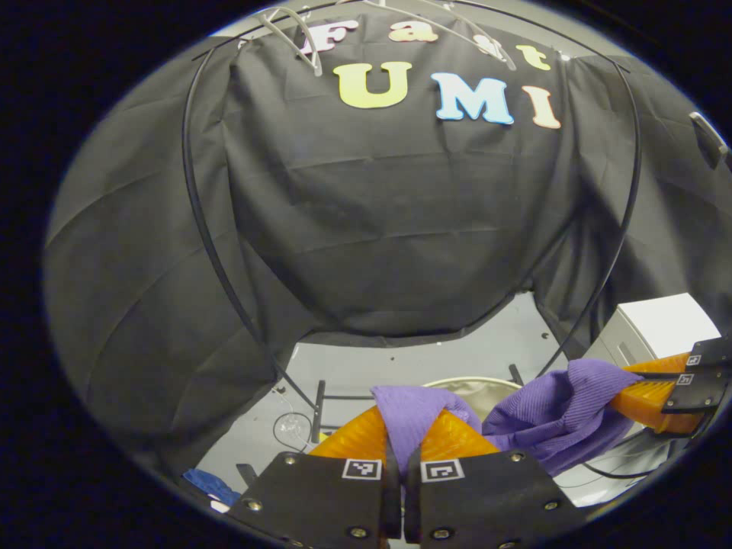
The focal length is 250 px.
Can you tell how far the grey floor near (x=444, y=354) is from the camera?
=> Roughly 1.098m from the viewpoint.
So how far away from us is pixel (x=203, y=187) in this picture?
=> Roughly 0.763m.
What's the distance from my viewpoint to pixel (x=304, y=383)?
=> The camera is 1.070m from pixel (x=304, y=383).
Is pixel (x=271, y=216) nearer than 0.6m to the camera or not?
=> no
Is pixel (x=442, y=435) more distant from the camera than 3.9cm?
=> yes
